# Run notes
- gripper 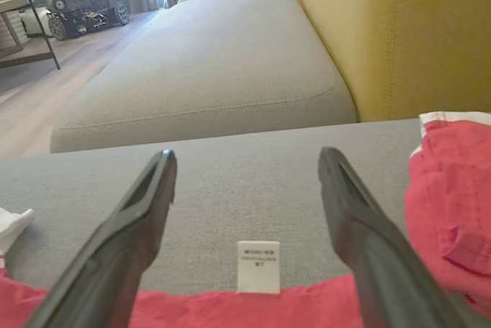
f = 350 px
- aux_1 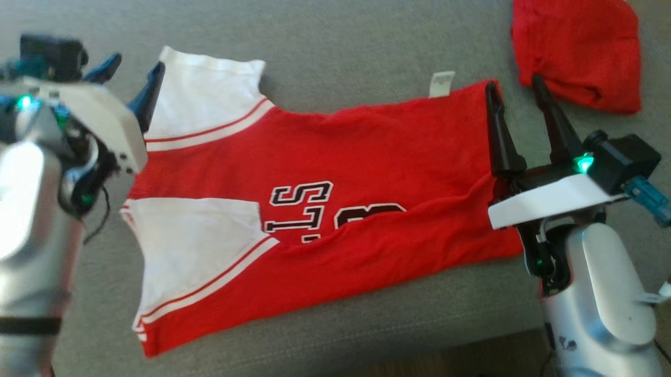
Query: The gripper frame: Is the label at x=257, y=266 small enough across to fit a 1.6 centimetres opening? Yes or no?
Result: no
